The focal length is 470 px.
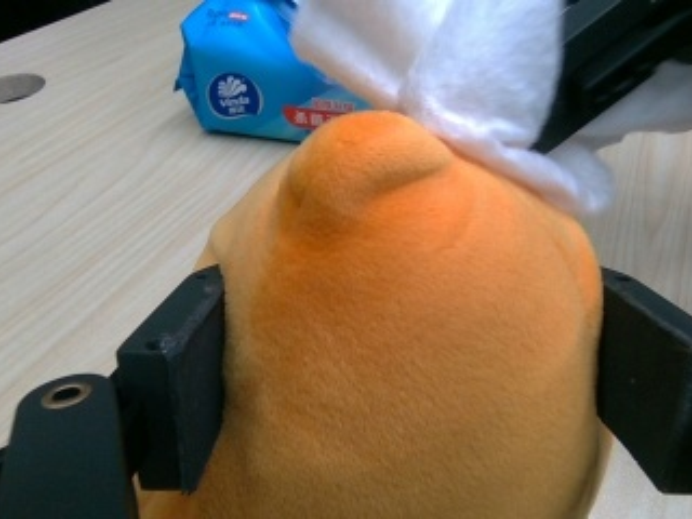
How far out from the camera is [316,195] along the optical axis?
67 millimetres

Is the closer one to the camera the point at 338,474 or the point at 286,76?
the point at 338,474

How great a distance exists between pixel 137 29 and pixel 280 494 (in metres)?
0.486

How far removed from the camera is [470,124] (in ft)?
0.281

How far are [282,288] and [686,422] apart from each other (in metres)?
0.062

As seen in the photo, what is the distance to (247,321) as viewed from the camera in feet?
0.253

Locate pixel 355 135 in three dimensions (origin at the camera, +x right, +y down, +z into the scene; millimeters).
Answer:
(1, -18, 67)

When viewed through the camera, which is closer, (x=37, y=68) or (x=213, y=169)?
(x=213, y=169)

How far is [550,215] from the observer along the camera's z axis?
8.4 centimetres

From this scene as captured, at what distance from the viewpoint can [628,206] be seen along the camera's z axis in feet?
0.849

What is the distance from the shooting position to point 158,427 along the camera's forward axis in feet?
0.219

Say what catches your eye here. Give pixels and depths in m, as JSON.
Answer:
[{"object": "orange plush toy", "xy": [392, 334], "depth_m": 0.066}]

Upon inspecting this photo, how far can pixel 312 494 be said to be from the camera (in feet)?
0.223

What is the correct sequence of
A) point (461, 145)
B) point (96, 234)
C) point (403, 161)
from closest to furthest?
1. point (403, 161)
2. point (461, 145)
3. point (96, 234)

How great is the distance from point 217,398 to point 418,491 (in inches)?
1.38

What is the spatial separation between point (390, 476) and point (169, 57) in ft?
1.374

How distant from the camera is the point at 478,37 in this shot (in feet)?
0.265

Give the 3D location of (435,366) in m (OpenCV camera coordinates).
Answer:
(0.013, 0.015, 0.065)
